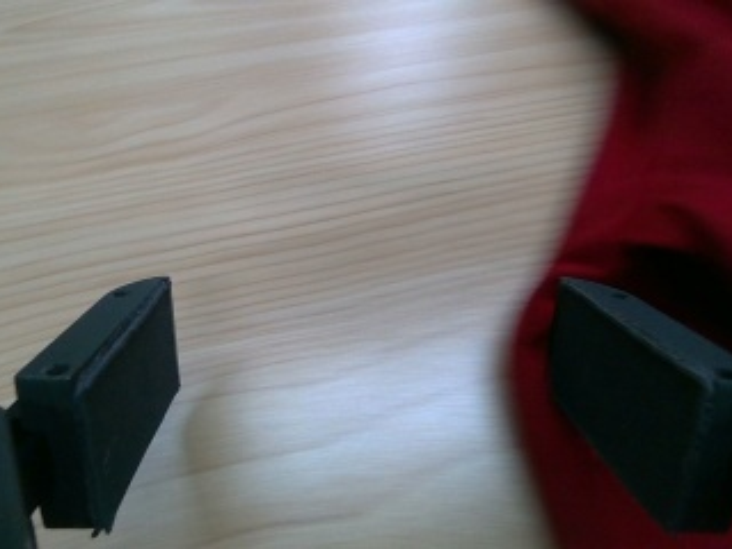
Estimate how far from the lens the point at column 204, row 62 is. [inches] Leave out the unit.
6.8

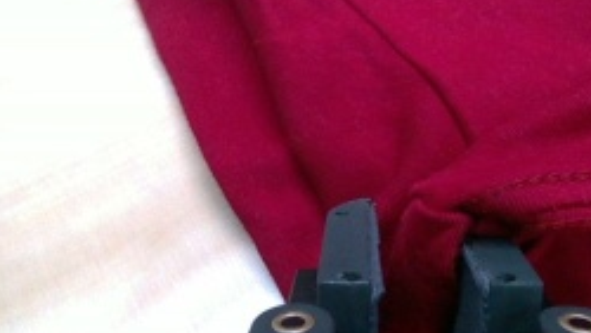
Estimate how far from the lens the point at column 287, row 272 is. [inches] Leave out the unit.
5.3

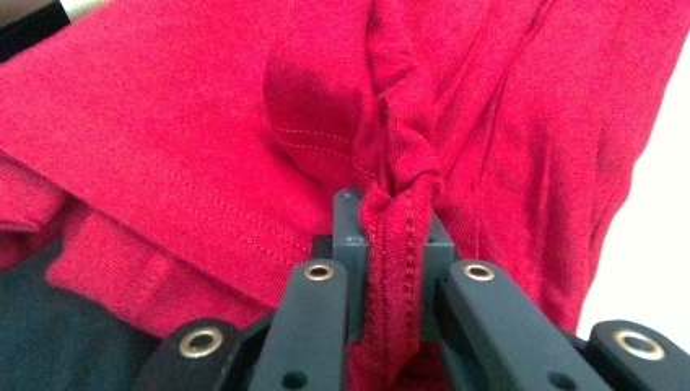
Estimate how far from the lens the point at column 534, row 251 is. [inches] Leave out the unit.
4.6

